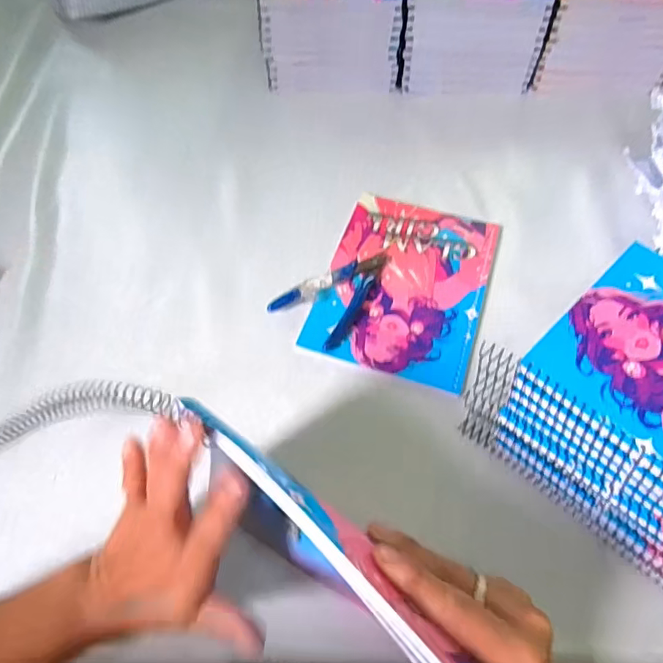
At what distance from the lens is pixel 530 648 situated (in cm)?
23.2

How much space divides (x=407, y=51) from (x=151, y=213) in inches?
13.80

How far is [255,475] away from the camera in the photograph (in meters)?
0.254

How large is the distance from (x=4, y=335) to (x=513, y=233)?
496 mm

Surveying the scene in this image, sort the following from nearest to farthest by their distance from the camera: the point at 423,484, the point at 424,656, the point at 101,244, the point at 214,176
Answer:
1. the point at 424,656
2. the point at 423,484
3. the point at 101,244
4. the point at 214,176

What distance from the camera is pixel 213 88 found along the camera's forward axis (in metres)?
0.651

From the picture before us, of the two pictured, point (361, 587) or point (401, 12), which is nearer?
point (361, 587)

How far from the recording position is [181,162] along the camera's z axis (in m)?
0.564

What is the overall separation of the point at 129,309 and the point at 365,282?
21.9cm

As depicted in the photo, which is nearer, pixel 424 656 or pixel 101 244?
pixel 424 656

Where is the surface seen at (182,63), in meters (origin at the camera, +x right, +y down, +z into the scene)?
(-0.199, -0.359, 0.684)

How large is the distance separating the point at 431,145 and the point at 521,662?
528 mm

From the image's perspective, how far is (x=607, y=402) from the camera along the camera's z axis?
311mm

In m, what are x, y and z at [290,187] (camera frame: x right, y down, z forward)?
(-0.045, -0.155, 0.551)

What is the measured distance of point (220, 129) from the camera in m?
0.599

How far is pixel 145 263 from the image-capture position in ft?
1.622

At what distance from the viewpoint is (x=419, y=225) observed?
1.707 feet

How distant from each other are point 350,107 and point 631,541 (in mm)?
533

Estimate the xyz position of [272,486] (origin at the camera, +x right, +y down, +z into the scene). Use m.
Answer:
(-0.029, 0.076, 0.252)

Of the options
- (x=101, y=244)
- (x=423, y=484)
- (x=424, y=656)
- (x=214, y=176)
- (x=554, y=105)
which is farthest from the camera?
(x=554, y=105)

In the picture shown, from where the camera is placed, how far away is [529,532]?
377 mm

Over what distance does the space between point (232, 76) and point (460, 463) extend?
56.1 cm

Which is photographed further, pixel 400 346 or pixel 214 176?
pixel 214 176
